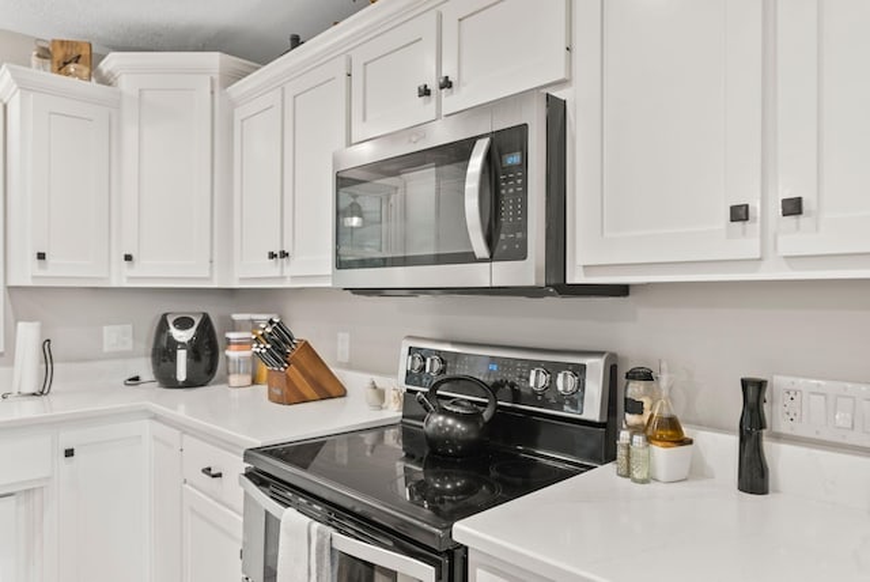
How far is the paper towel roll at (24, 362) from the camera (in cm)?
238.7
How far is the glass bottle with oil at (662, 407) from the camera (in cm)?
130.3
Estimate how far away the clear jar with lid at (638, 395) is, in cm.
134.7
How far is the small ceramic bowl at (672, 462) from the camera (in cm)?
127.1
